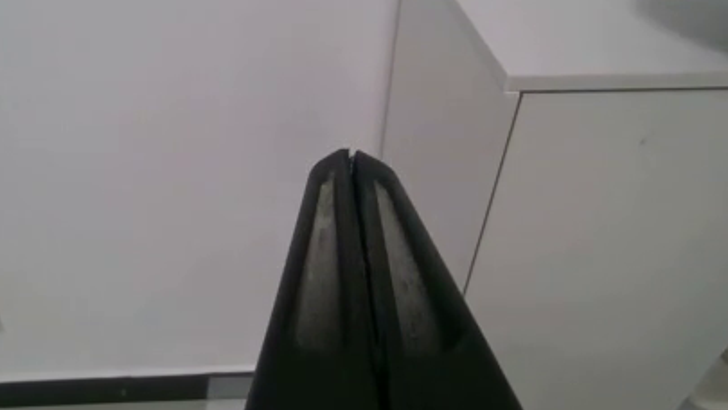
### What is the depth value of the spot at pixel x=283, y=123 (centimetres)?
60.6 centimetres

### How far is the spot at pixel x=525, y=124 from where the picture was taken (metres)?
0.316 metres

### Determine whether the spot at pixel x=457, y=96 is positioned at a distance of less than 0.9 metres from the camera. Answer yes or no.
yes

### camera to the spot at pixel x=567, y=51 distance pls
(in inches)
12.8 inches

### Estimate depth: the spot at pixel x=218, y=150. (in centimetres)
61.6 centimetres

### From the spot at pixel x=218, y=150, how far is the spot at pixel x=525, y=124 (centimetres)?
38.4 centimetres

